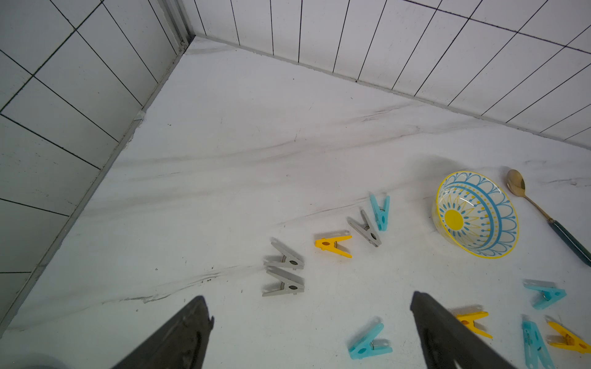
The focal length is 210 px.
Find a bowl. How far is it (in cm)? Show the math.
Position in the image: (475, 216)
Opposite edges: (461, 247), (494, 183)
Apparent size = sqrt((494 - 461)**2 + (247 - 183)**2) = 72 px
Actual size ~ 10.5 cm
Depth = focal length * actual size / apparent size = 210 * 10.5 / 72 = 30.6 cm
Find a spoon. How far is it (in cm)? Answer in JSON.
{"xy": [516, 183], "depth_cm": 37.4}
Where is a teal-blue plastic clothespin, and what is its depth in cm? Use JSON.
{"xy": [380, 213], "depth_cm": 32.9}
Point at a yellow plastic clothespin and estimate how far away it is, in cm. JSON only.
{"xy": [327, 244], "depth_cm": 30.6}
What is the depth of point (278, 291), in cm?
27.5
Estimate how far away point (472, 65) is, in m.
0.382
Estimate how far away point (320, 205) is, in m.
0.332
